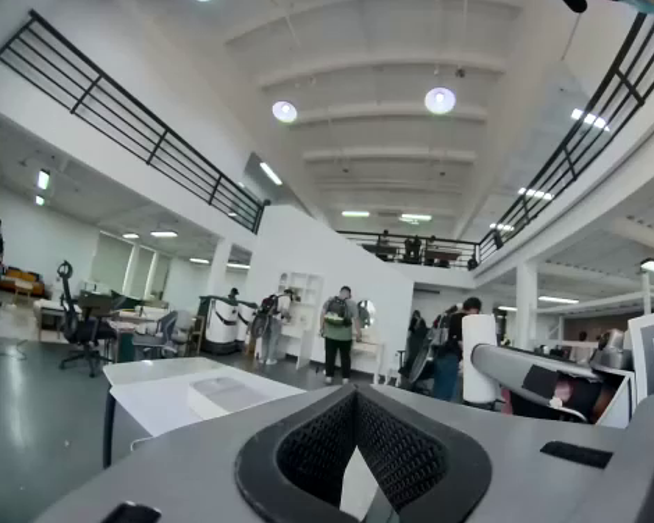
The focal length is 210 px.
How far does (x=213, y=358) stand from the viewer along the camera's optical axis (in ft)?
10.578

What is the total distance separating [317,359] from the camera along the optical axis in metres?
4.180

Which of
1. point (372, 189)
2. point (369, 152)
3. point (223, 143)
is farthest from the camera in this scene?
point (372, 189)

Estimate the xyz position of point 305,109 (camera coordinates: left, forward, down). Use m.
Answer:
(0.678, 5.345, -4.286)

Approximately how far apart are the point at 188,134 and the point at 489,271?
705.2 centimetres

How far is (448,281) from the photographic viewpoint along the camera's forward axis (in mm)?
4858

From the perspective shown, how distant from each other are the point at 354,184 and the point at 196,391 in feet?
26.789

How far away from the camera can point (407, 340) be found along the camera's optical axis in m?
3.727

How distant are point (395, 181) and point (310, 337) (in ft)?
19.963

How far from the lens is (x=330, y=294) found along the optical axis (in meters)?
4.425

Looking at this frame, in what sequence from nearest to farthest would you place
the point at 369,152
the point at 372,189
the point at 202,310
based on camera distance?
the point at 202,310 → the point at 369,152 → the point at 372,189

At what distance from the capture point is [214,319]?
11.854 feet

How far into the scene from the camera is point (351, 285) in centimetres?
435.8

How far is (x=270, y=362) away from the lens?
11.990 feet

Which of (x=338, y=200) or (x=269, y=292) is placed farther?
(x=338, y=200)

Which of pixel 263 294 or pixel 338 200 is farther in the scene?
pixel 338 200

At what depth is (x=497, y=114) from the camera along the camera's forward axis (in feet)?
11.626

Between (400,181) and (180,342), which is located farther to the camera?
(400,181)

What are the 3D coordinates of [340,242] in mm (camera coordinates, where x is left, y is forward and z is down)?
(-293, 4719, -425)

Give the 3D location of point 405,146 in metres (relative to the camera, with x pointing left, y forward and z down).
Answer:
(-2.305, 5.802, -3.554)

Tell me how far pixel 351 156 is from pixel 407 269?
4023 millimetres

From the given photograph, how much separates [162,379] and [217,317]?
3.210 meters

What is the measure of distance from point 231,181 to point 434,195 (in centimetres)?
679.0
